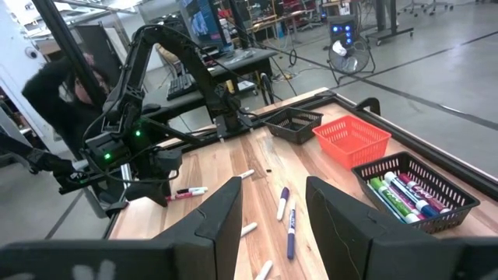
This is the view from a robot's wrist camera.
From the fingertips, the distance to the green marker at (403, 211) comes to 14.9 in.
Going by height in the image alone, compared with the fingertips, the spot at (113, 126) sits higher.
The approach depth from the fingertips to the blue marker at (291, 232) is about 10.3 in.
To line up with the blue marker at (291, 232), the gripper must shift right.
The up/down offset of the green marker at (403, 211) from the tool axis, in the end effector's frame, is 7.3 in down.
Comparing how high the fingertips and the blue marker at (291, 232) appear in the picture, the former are higher.
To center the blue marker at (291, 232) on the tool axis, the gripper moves 2.5 in right and 9.9 in down.
